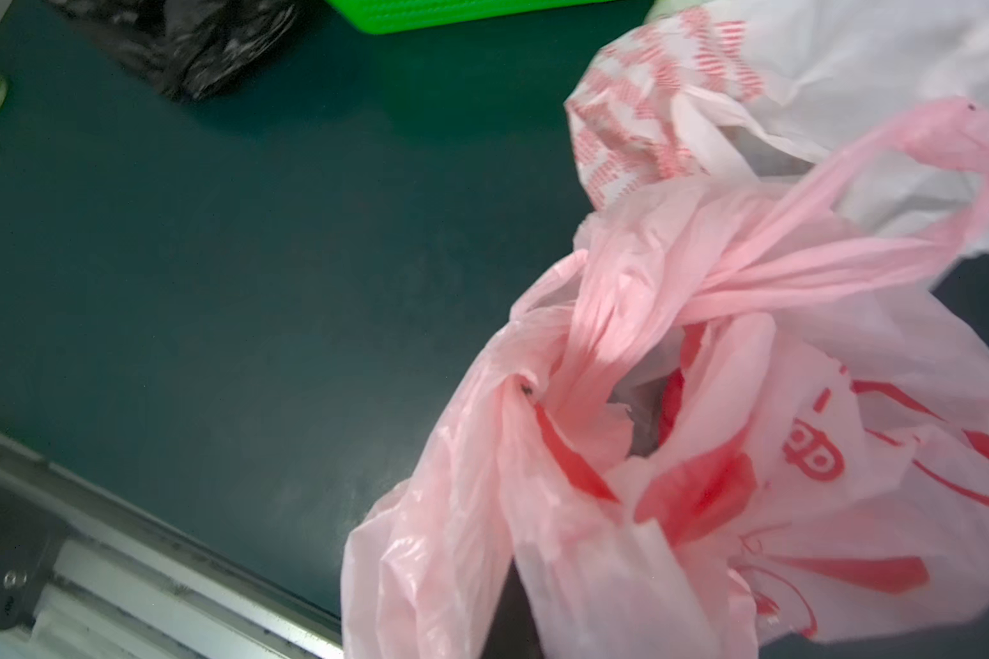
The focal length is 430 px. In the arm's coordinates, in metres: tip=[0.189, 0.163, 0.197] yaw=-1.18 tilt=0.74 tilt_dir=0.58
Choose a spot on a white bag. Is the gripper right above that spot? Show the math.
White bag: at (873, 20)
Going straight down, the gripper lands at: (584, 471)
Offset right in the image ≈ 0.166 m
Offset up in the image ≈ 0.226 m
Image right, in the arm's axes = (cos(yaw), sin(yaw)) = (cos(-1.18), sin(-1.18)) = (0.381, -0.925)
Image up, in the arm's axes = (-sin(yaw), cos(yaw)) = (0.925, 0.381)
Move = offset right × image right + offset up × image up = 0.166 × (0.381, -0.925) + 0.226 × (0.925, 0.381) = (0.272, -0.067) m
New position = tip + move = (0.189, 0.163) + (0.272, -0.067) = (0.461, 0.096) m
Length of the move = √(0.272² + (-0.067)²) = 0.280 m
Lined up (within 0.02 m)? 0.280 ≥ 0.02, so no
